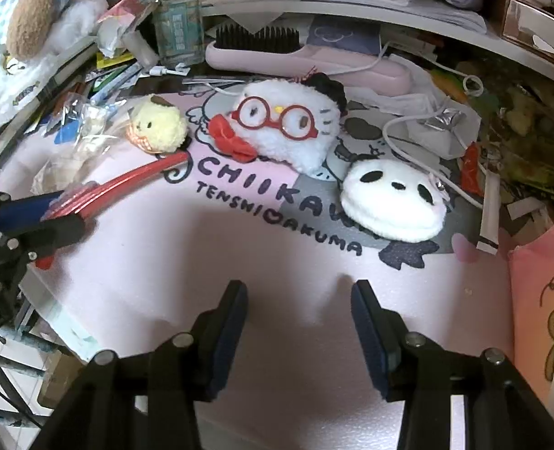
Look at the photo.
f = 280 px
the spot at x=473, y=366 distance to camera = 0.063 meters
closest between the spot at x=219, y=379 and the spot at x=257, y=108 = the spot at x=219, y=379
measured depth of the spot at x=252, y=433 = 0.096 meters
